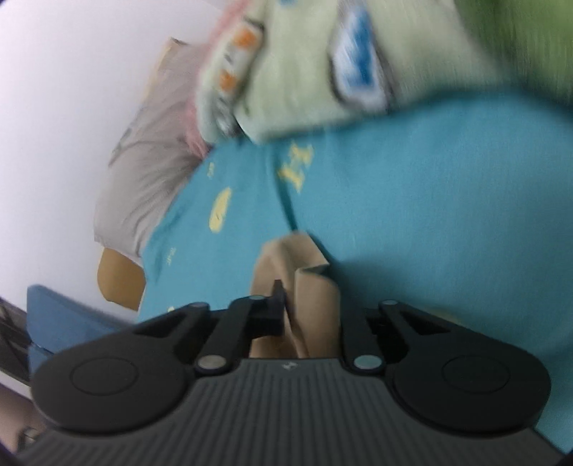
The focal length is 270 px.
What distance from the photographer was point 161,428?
0.03m

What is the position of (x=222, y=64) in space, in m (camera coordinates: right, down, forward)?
(-0.083, -0.190, 0.274)

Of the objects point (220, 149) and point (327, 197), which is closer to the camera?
point (327, 197)

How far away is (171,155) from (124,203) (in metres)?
0.19

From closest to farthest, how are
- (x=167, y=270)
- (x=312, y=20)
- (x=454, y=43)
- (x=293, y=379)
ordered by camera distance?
1. (x=293, y=379)
2. (x=454, y=43)
3. (x=312, y=20)
4. (x=167, y=270)

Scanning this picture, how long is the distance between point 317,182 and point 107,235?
28.98 inches

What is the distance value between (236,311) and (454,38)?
138mm

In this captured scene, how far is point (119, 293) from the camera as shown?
753 mm

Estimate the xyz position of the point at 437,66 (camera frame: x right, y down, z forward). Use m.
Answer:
(0.070, -0.075, 0.097)

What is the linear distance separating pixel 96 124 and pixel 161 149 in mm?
363

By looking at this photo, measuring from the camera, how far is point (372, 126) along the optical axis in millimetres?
174

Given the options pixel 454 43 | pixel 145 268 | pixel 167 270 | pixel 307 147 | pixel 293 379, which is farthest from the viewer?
pixel 145 268

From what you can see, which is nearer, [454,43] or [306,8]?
[454,43]

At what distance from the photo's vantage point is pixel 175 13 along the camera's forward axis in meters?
0.65

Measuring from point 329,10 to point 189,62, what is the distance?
2.126ft

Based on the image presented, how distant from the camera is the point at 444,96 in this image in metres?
0.13

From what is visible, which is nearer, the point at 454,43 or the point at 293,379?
the point at 293,379

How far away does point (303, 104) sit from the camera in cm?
19.2

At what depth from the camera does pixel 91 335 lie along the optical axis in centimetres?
85.3

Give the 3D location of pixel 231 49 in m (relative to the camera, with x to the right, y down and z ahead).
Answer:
(-0.070, -0.203, 0.261)

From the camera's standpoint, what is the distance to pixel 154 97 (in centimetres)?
62.0

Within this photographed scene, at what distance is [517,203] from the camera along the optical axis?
81 mm

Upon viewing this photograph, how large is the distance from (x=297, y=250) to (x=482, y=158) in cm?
11.5
